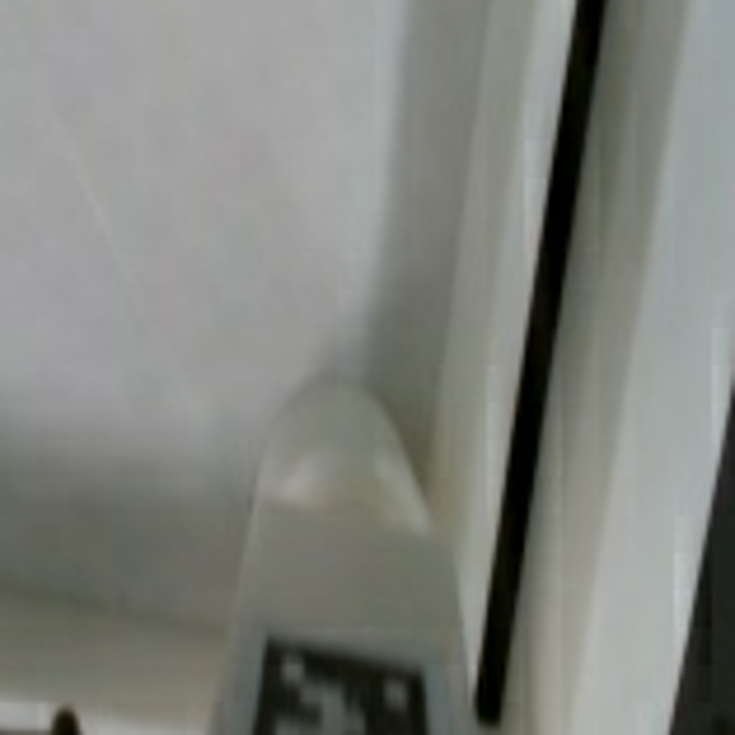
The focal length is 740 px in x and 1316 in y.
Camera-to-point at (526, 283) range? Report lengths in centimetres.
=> 12.8
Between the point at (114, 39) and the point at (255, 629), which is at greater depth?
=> point at (114, 39)
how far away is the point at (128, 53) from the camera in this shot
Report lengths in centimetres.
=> 13.7
